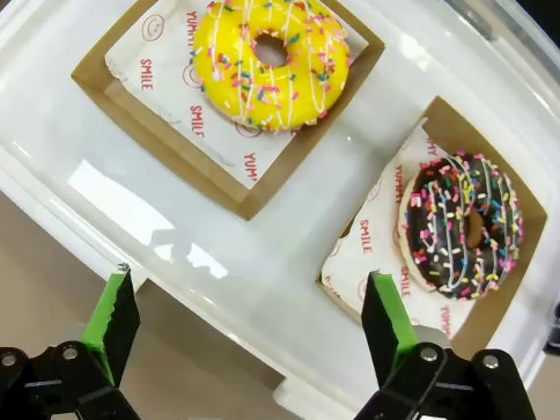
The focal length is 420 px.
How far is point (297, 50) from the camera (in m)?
0.236
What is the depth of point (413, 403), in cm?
7.5
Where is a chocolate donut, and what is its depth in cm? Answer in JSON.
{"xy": [461, 221], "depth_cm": 22.6}
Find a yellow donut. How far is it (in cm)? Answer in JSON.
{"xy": [265, 97], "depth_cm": 22.8}
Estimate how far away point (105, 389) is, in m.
0.082
